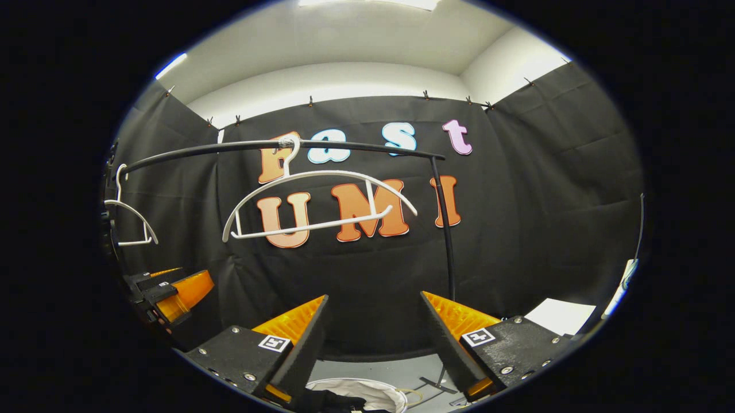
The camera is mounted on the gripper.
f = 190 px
Give a pixel on the black rail, and its distance along the optical axis in centimetres. Not visible? Then just say "not visible".
=> [345, 144], 37.9 cm
